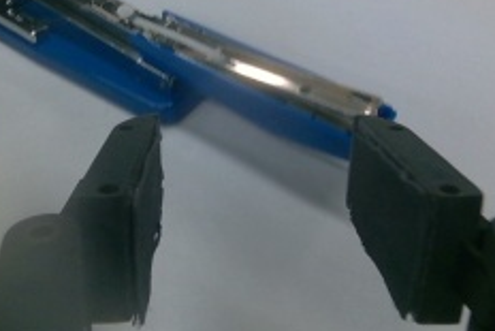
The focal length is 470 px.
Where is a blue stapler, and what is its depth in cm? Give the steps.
Pixel: (154, 62)
Edge pixels: (162, 117), (202, 25)
Span in the image = √((202 − 162)² + (117 − 25)²) = 100 px
True span ≈ 4.4 cm
Depth = focal length × true span / span in the image = 470 × 4.4 / 100 = 20.7 cm
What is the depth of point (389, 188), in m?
0.080
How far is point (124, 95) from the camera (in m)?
0.209
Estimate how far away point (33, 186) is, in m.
0.184
